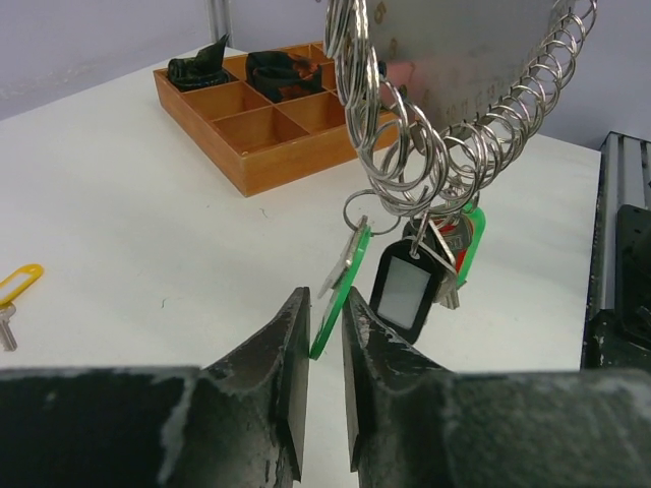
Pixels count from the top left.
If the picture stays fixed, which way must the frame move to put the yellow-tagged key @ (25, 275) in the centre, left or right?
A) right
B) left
B
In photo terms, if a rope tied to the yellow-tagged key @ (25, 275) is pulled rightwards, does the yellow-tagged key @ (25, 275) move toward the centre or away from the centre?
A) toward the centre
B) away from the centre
A
